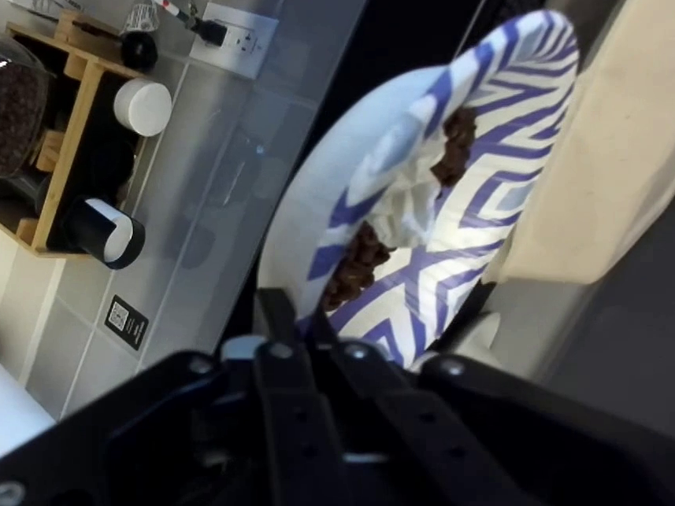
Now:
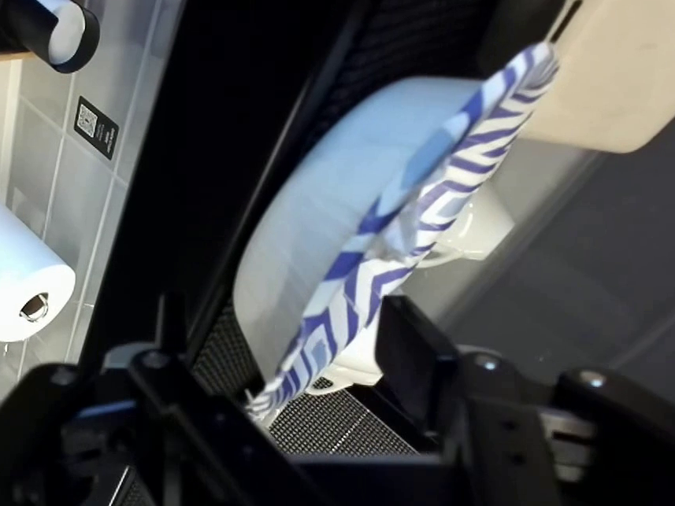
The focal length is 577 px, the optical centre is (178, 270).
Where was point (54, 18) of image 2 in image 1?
[113, 225]
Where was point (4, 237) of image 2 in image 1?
[28, 418]
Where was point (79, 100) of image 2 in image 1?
[114, 298]
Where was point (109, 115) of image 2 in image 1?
[140, 311]
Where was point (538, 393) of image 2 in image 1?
on the gripper
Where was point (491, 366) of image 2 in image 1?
on the gripper
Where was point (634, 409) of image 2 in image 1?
on the gripper
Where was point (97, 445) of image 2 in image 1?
on the gripper
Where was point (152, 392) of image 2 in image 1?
on the gripper
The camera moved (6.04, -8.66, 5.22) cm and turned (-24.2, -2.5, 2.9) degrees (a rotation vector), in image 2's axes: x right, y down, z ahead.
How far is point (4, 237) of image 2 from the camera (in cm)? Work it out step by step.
Match in image 1: (28, 418)
Lens distortion: small
Without the rotation = (28, 418) rotated by (24.2, 2.5, -2.9) degrees = (59, 177)
Shift in y = 177 - 237 = -60 px
Pixels from centre = 177 - 270 = -93 px
Depth = (focal length * move down - pixels from centre * move ahead) / shift = (577 * (-8.66) - (-93) * 5.22) / (-60) = (-4996.82 - (-485.46)) / (-60) = -4511.36 / (-60) = 75.2 cm
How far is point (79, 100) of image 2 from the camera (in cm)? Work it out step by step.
Match in image 1: (114, 298)
Lens distortion: small
Without the rotation = (114, 298) rotated by (24.2, 2.5, -2.9) degrees = (131, 47)
Shift in y = 47 - 100 = -53 px
Pixels from centre = 47 - 270 = -223 px
Depth = (focal length * move down - pixels from centre * move ahead) / shift = (577 * (-8.66) - (-223) * 5.22) / (-53) = (-4996.82 - (-1164.06)) / (-53) = -3832.76 / (-53) = 72.3 cm
